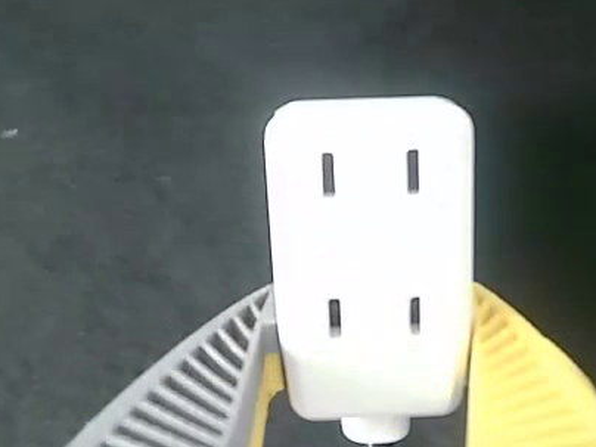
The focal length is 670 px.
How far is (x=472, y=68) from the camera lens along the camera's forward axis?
147 mm

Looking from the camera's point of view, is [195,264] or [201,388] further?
[195,264]

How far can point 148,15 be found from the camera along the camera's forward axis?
16.9 centimetres

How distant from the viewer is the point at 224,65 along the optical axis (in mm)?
163

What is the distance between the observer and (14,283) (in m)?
0.181

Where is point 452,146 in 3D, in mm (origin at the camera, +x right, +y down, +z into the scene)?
(23, -12, 100)

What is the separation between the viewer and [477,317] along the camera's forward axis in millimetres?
114

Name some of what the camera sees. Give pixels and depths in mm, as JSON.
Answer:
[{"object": "outlet block", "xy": [368, 227], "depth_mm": 105}]

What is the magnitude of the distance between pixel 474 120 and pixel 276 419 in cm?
8.4

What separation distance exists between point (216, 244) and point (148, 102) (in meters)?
0.039

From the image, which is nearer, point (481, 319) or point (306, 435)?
point (481, 319)

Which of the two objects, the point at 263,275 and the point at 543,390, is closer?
the point at 543,390

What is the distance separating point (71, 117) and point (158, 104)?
0.080 ft

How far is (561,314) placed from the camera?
142mm

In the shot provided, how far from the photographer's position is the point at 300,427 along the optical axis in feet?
0.524

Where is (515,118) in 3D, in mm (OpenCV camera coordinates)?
(48, -23, 144)

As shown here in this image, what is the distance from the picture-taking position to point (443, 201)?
103mm

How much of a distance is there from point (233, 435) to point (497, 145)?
87 millimetres
